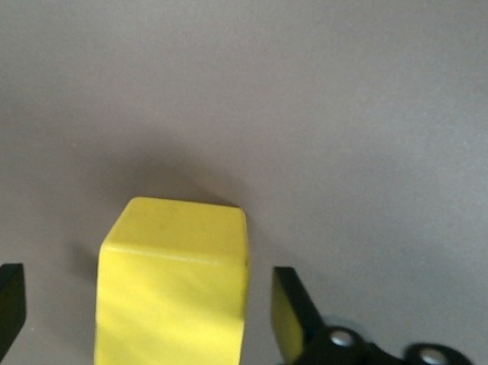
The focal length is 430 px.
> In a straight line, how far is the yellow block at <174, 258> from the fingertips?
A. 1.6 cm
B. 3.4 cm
B
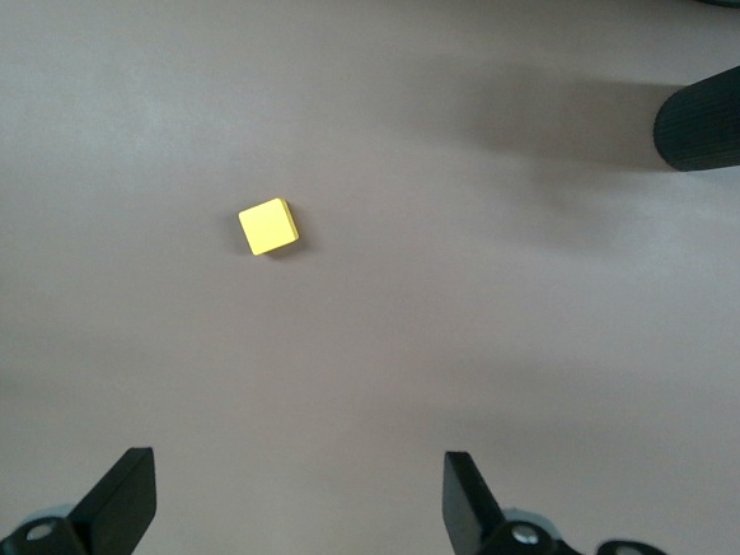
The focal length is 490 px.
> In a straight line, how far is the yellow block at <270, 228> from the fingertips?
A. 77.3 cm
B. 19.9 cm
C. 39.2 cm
C
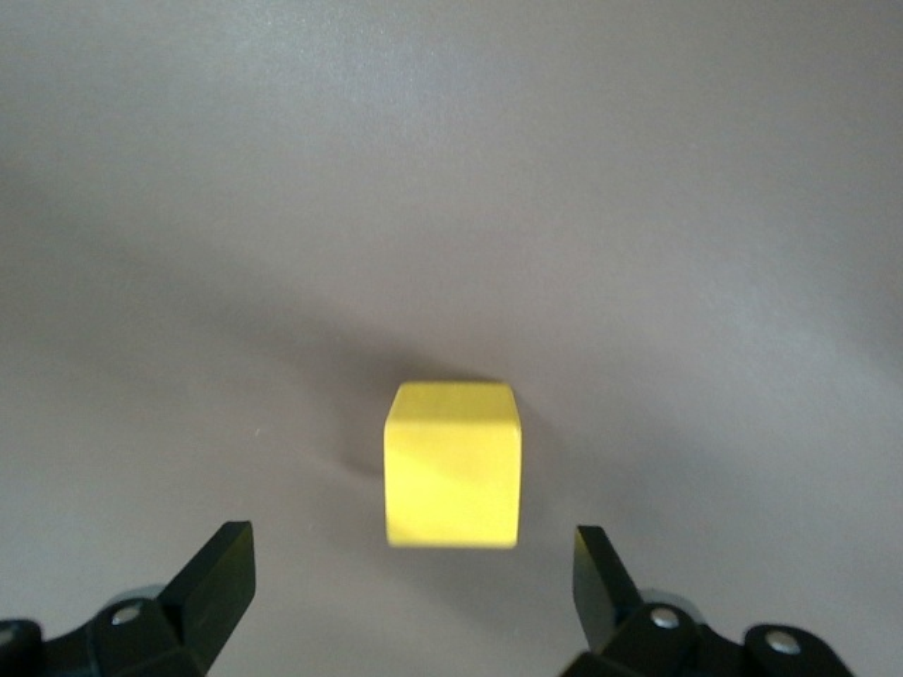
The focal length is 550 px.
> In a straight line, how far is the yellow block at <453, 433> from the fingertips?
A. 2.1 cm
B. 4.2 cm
B
